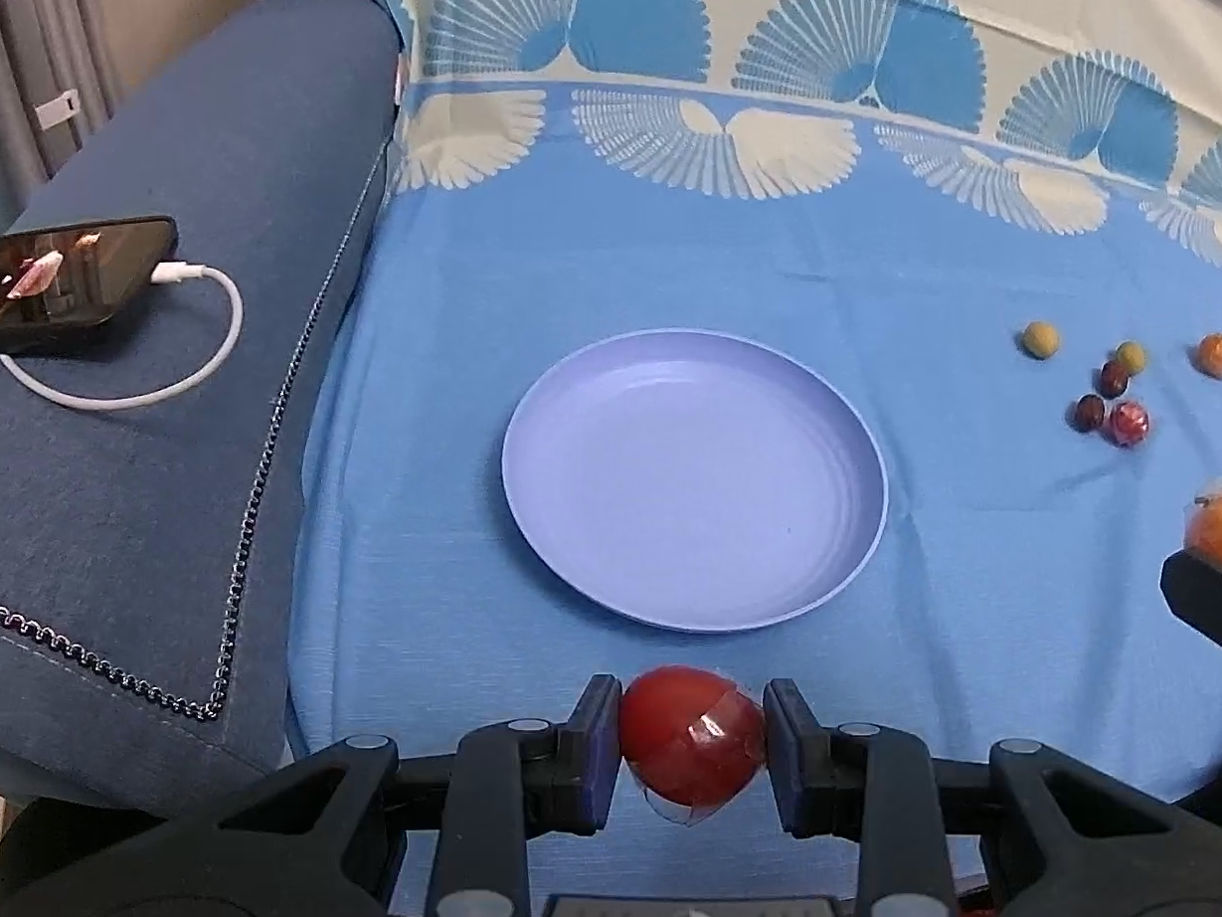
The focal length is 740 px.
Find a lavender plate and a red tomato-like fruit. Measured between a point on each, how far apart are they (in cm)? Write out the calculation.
Lavender plate: at (694, 479), depth ~ 39.6 cm
Red tomato-like fruit: at (684, 741), depth ~ 13.4 cm
Offset across the image ~ 6.1 cm
Depth offset = 39.6 - 13.4 = 26.2 cm
Straight-line distance = sqrt(offset across the image**2 + depth offset**2) = sqrt(6.1**2 + 26.2**2) = 26.9 cm
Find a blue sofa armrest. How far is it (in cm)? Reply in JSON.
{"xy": [142, 467], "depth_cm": 22.2}
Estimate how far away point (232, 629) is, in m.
0.259
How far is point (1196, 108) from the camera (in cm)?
66.2
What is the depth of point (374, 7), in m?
0.499
